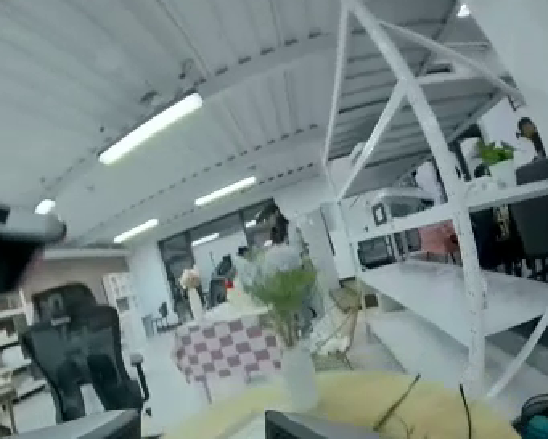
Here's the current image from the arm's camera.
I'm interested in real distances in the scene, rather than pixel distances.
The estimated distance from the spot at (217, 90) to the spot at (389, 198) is one hundred eighty centimetres.
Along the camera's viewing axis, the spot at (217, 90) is two hundred thirty-three centimetres out.
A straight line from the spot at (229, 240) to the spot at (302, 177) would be two hundred seven centimetres long.
